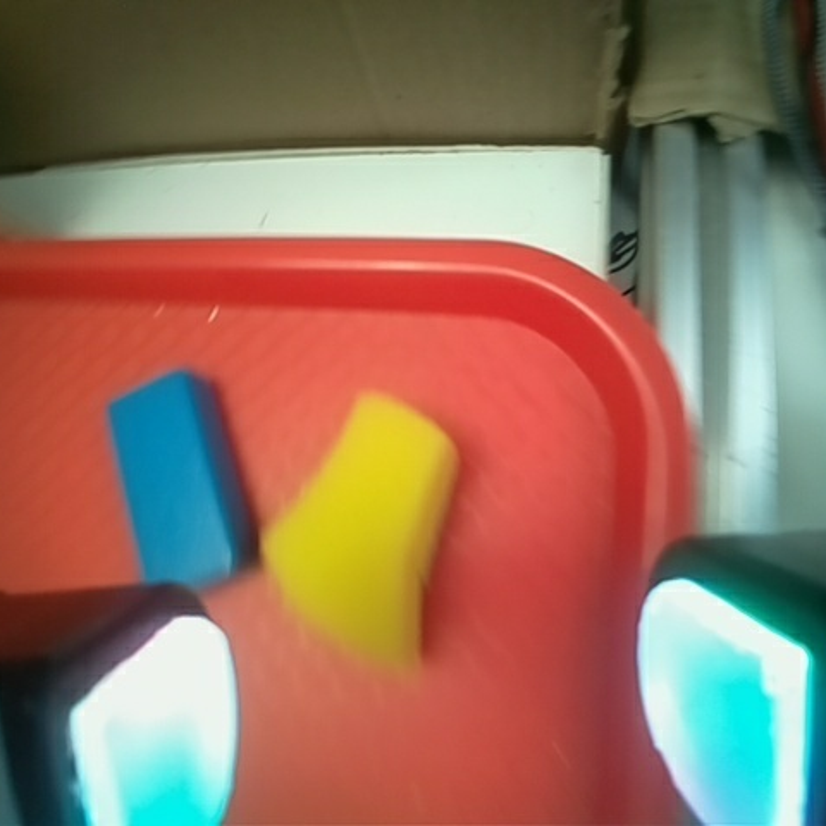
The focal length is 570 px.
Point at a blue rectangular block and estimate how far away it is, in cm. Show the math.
Position in the image: (181, 480)
Endpoints: (150, 382), (208, 584)
Span in the image = sqrt((208 - 150)^2 + (584 - 382)^2) = 210 px
Real span ≈ 6.2 cm
Distance = focal length * real span / span in the image = 570 * 6.2 / 210 = 16.8 cm
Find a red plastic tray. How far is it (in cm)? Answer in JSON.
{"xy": [544, 377], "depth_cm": 16.2}
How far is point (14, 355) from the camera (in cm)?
18.9
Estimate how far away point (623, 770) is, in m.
0.133
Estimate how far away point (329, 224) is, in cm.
19.2
